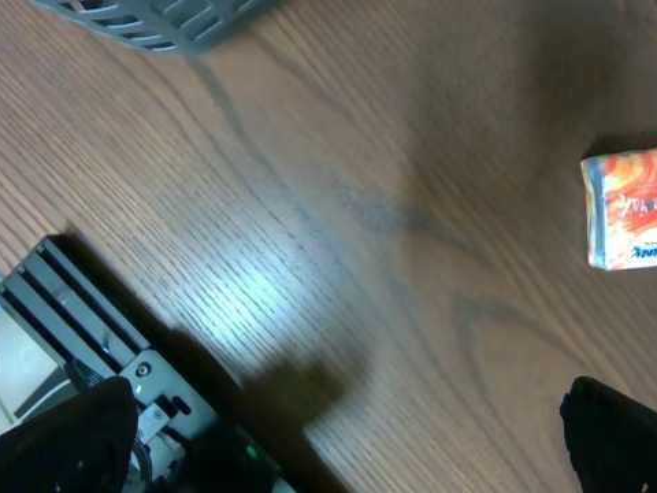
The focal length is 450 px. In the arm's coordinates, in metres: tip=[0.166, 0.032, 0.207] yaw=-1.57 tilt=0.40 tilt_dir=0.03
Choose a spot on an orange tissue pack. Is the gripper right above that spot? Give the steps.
Orange tissue pack: pixel (633, 180)
Going straight down, the gripper lands at: (348, 279)
Gap right in the image ≈ 0.173 m
Gap up in the image ≈ 0.067 m
Image right, in the arm's axes = (cos(yaw), sin(yaw)) = (cos(-1.57), sin(-1.57)) = (0.001, -1.000)
Image up, in the arm's axes = (-sin(yaw), cos(yaw)) = (1.000, 0.001)
Move = gap right * image right + gap up * image up = 0.173 * (0.001, -1.000) + 0.067 * (1.000, 0.001) = (0.067, -0.173) m
New position = tip + move = (0.166, 0.032) + (0.067, -0.173) = (0.233, -0.141) m
Distance to move = sqrt(0.067^2 + (-0.173)^2) = 0.186 m
Lined up (within 0.02 m)? 0.186 >= 0.02, so no
